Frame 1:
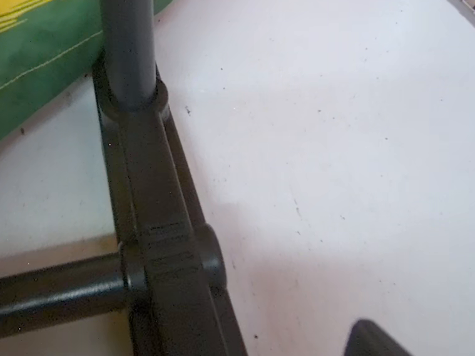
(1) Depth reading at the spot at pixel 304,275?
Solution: about 0.200m
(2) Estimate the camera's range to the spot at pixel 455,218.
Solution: about 0.226m
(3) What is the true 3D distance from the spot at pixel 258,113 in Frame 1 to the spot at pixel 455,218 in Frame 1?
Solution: about 0.103m
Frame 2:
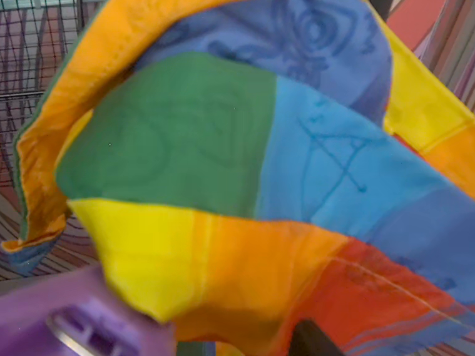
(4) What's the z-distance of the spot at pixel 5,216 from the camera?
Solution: about 0.562m
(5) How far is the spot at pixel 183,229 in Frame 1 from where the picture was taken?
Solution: about 0.160m
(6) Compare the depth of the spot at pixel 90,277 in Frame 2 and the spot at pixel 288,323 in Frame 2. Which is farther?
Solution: the spot at pixel 288,323 in Frame 2
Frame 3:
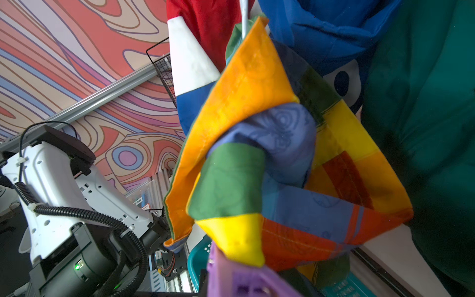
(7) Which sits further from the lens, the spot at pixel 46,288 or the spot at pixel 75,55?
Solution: the spot at pixel 75,55
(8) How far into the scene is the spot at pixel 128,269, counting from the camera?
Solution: about 0.078m
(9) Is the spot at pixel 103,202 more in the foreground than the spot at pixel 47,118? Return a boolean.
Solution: true
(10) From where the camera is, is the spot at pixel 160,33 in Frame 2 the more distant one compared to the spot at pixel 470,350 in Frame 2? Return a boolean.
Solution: false
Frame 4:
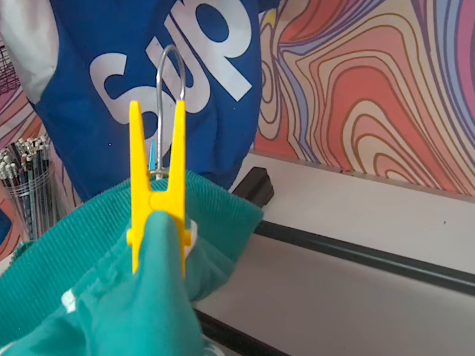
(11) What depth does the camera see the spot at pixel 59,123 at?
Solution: about 0.328m
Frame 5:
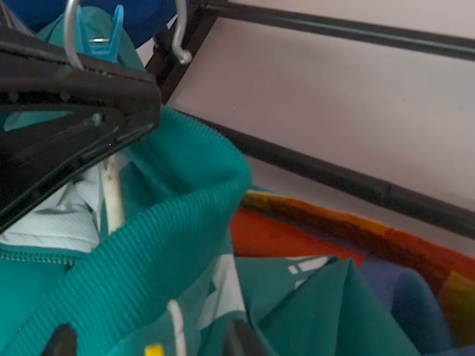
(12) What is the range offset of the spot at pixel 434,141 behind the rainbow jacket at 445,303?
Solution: about 0.171m
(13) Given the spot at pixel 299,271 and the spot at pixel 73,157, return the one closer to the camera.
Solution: the spot at pixel 73,157
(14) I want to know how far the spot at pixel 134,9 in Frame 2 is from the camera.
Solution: about 0.092m
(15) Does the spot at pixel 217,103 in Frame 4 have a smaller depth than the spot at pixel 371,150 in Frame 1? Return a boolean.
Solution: false
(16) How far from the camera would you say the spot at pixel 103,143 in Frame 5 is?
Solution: about 0.141m
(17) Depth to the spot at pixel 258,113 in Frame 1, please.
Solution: about 0.249m
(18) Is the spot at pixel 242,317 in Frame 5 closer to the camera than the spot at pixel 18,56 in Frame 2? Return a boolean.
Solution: true
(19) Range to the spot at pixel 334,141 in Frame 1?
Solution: about 0.244m
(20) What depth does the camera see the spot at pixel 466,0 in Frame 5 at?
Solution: about 0.493m
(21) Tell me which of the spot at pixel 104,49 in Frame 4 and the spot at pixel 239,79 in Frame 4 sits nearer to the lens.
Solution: the spot at pixel 104,49 in Frame 4
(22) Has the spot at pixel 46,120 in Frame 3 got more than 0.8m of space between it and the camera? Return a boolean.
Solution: false
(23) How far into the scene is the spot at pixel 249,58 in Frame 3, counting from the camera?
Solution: about 0.069m
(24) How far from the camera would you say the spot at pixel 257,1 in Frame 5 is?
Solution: about 0.549m
